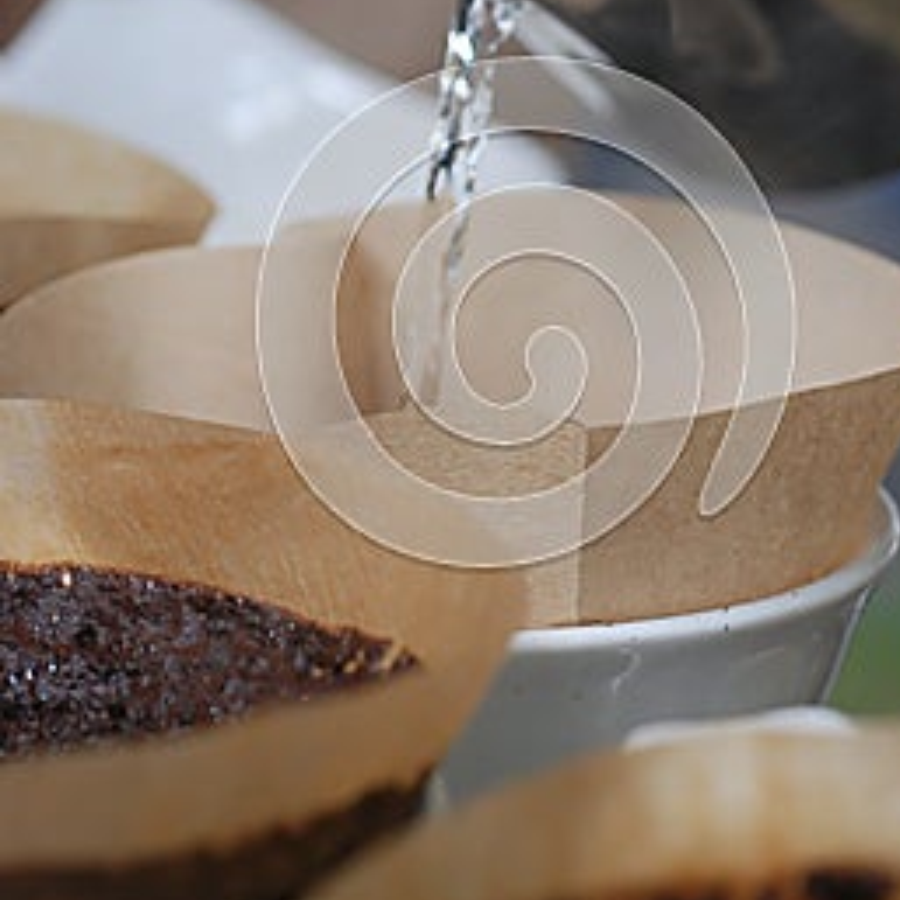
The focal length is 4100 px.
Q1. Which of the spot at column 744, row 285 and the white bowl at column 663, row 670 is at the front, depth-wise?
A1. the white bowl at column 663, row 670

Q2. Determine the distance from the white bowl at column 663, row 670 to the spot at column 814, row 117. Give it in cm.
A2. about 16.5 cm

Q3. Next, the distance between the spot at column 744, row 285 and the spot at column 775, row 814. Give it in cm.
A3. about 24.3 cm

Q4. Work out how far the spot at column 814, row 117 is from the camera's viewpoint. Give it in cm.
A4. about 73.2 cm

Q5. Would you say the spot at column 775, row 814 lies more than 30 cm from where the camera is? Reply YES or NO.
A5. YES

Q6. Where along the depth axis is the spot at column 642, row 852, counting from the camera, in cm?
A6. about 45.7 cm

